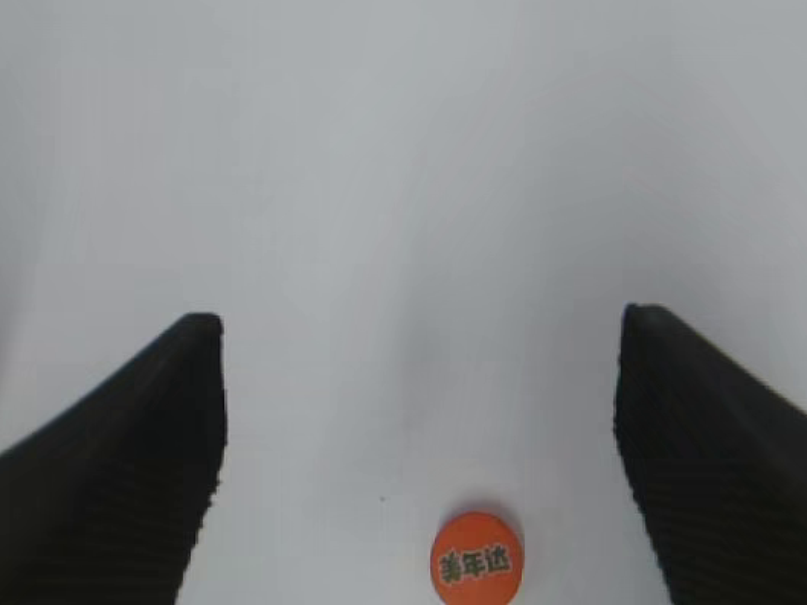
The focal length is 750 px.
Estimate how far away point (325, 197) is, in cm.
28.5
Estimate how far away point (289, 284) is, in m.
0.275
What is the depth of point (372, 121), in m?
0.293
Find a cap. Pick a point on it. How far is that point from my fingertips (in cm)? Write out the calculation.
Where the fingertips would meet: at (423, 368), depth: about 12.1 cm
Cap: at (476, 563), depth: about 22.6 cm
Ahead = object depth - fingertip depth = 22.6 - 12.1 = 10.5 cm
Right of the fingertips: about 1.5 cm
Down from the fingertips: about 8.0 cm
Total distance = sqrt(ahead^2 + right^2 + down^2) = sqrt(10.5^2 + 1.5^2 + 8.0^2) = 13.3 cm
